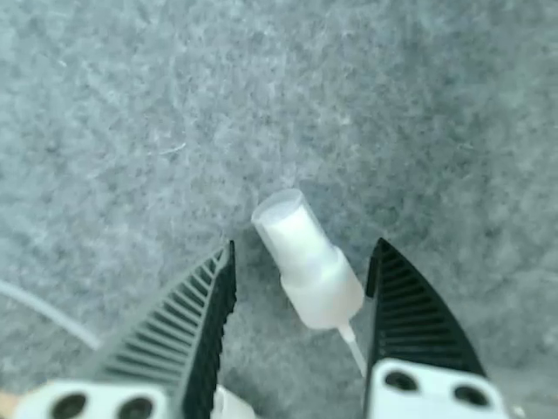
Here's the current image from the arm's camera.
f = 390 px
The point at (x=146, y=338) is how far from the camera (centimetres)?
9.0 centimetres

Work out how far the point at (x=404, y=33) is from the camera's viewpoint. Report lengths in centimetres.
10.9 centimetres

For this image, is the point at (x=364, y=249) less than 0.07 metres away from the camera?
no

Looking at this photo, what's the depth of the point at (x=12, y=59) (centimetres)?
11.0 centimetres

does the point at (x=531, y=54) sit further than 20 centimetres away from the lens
no

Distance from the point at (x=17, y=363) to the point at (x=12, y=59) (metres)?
0.115 metres

